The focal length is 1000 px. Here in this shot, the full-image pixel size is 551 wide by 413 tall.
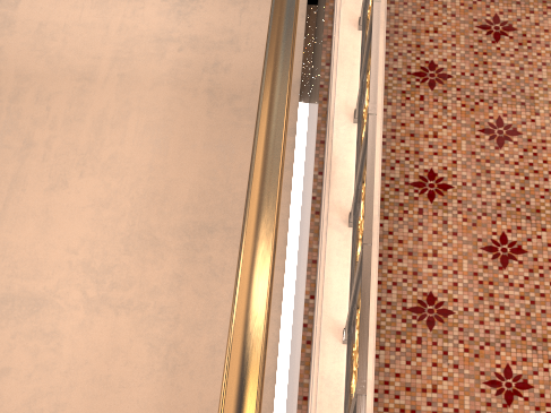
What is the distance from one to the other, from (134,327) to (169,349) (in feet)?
0.98

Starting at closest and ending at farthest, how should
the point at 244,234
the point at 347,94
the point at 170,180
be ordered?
the point at 244,234 → the point at 347,94 → the point at 170,180

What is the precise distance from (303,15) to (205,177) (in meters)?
1.83

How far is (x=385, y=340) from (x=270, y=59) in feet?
3.81

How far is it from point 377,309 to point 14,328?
3.95 m

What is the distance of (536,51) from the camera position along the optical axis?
13.8 feet

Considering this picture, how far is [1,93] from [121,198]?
4.62 ft

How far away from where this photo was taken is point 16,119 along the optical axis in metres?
7.85

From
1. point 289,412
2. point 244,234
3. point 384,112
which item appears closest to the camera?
point 244,234

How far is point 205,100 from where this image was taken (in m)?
8.02

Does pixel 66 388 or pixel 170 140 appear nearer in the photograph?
pixel 66 388

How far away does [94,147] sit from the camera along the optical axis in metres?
7.71

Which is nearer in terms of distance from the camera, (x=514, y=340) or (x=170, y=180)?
(x=514, y=340)

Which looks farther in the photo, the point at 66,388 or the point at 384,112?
the point at 66,388

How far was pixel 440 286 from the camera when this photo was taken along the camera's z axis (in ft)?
11.5

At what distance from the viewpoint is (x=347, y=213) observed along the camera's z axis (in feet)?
11.1

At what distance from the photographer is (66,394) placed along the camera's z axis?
21.2 feet

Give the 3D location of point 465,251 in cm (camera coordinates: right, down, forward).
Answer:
(68, 16, 361)

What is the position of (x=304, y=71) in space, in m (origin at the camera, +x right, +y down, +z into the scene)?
(0.23, -1.04, 8.23)

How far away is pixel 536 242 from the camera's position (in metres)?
3.64

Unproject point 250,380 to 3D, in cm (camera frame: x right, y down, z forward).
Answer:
(-6, 45, 260)

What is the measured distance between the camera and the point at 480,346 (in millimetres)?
3376

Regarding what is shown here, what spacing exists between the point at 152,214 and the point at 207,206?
41 cm
